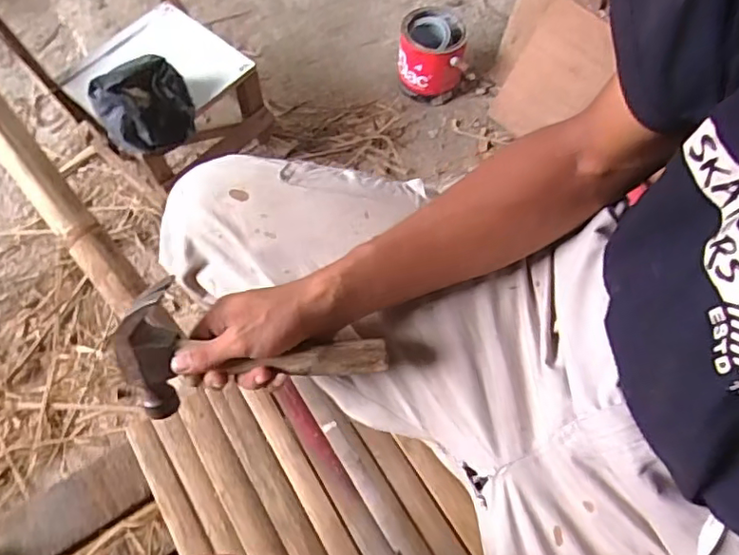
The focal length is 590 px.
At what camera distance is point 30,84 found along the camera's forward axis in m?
1.377

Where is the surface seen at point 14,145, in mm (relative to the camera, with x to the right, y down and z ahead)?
(-592, -219, 977)

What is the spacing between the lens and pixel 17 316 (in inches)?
43.88

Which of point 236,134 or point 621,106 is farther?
point 236,134

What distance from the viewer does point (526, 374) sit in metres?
0.480

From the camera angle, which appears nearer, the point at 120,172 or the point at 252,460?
the point at 252,460

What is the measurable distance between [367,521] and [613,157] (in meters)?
0.369

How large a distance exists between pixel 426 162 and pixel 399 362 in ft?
2.950

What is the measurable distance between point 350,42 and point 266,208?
3.545 feet

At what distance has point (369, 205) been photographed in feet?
1.713

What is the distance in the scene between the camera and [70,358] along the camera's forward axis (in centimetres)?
106.7

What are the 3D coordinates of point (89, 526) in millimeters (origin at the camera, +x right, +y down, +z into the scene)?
(-249, 222, 521)

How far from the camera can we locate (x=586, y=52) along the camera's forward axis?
111.1 cm

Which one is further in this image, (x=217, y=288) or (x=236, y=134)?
(x=236, y=134)

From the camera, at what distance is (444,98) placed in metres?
1.391

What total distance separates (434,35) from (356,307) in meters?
1.077

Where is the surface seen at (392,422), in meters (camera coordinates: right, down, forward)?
(0.020, 0.127, 0.514)

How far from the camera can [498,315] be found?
19.45 inches

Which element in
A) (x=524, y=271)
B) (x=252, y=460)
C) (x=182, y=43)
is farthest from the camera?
(x=182, y=43)

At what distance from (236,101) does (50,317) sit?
1.940 ft

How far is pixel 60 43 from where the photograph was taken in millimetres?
1467

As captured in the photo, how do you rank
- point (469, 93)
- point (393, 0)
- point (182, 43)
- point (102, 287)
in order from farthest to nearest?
point (393, 0), point (469, 93), point (182, 43), point (102, 287)

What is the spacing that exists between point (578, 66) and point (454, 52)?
0.284 metres
